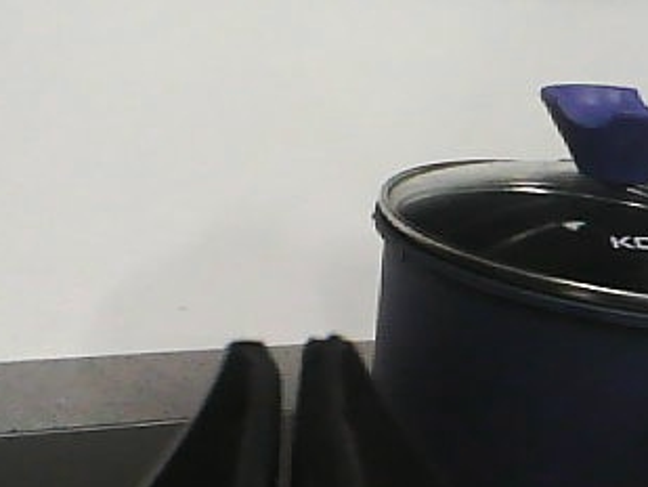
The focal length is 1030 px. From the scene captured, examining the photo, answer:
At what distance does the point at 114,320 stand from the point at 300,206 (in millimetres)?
127

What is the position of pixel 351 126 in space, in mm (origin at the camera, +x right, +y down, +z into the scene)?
(16, -69, 613)

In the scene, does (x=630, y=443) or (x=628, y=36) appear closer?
(x=630, y=443)

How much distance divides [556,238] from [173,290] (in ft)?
1.02

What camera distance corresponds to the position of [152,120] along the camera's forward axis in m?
0.57

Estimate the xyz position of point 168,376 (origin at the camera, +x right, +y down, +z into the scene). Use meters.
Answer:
(-0.089, 0.075, 0.600)

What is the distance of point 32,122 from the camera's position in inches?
21.63

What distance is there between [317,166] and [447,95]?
0.09 metres

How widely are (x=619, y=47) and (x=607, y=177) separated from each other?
31.1 centimetres

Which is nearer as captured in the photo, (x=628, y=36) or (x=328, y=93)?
(x=328, y=93)

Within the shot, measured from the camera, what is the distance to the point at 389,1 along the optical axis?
597 mm

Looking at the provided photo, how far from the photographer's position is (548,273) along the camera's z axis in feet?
1.06

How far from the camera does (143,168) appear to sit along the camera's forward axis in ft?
1.90

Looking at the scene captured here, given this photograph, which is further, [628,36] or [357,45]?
[628,36]

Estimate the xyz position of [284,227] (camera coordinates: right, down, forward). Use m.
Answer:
(-0.024, -0.009, 0.620)

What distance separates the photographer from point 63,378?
1.924 feet

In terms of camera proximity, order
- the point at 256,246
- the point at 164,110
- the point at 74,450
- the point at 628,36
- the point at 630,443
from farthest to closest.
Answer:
the point at 628,36, the point at 256,246, the point at 164,110, the point at 74,450, the point at 630,443

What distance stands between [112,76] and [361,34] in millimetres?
148

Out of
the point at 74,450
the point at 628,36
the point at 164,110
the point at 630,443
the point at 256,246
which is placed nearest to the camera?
the point at 630,443

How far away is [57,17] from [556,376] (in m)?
0.34

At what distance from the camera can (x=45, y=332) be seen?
591mm

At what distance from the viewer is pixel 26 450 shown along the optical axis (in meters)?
0.51

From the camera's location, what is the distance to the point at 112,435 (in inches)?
20.86
